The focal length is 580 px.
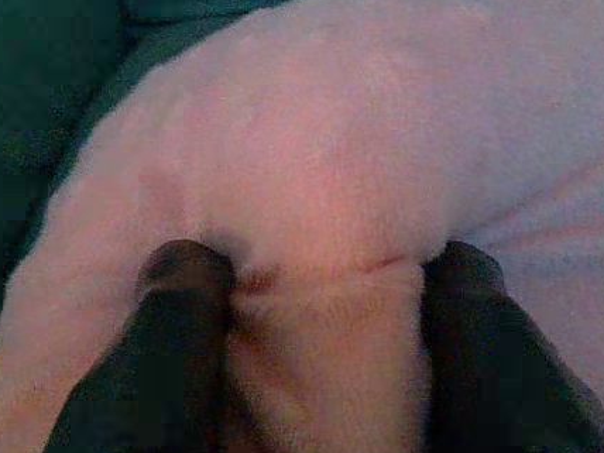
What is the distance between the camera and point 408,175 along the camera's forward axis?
0.081 meters

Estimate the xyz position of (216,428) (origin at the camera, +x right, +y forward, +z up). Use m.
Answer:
(-0.010, 0.063, -0.023)

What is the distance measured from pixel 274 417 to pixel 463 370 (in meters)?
0.024

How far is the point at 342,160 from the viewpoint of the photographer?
0.082 meters

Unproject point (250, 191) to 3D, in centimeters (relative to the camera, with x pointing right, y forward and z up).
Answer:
(-0.8, 9.0, 0.5)

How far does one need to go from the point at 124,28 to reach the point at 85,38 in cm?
6.3

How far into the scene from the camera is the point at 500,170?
0.092 meters

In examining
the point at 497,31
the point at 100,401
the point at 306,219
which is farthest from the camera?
the point at 497,31

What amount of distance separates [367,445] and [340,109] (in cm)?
4.8

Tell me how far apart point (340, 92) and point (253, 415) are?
0.163 feet

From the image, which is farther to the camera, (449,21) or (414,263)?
(449,21)

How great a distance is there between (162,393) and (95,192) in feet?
0.274

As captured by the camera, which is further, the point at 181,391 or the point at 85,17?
the point at 85,17

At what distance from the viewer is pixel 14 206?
0.222 meters

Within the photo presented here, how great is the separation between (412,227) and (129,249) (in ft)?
0.180

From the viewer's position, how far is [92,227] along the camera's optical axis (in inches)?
4.71

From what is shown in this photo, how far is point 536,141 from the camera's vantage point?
95mm

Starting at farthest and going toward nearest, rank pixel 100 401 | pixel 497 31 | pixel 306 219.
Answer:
pixel 497 31, pixel 306 219, pixel 100 401

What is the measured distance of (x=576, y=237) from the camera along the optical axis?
0.098 m

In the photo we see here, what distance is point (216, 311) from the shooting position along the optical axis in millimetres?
75

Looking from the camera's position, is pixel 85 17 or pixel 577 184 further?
pixel 85 17

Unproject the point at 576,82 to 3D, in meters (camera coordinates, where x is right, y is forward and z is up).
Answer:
(0.047, 0.101, 0.025)

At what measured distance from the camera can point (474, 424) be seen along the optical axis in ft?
0.200
